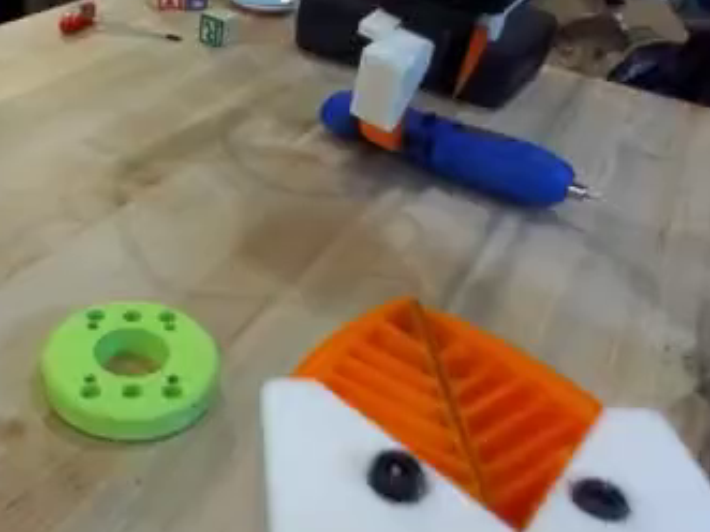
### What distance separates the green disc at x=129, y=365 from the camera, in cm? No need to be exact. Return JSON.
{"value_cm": 40}

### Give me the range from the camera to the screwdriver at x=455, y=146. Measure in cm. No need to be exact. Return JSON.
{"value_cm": 63}

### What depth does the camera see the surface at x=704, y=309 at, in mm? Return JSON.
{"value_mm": 565}

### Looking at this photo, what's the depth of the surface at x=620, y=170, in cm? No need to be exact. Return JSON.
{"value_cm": 73}

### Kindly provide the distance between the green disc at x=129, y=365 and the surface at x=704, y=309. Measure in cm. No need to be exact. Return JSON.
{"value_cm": 38}

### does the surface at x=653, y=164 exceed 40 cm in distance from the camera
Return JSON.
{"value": true}

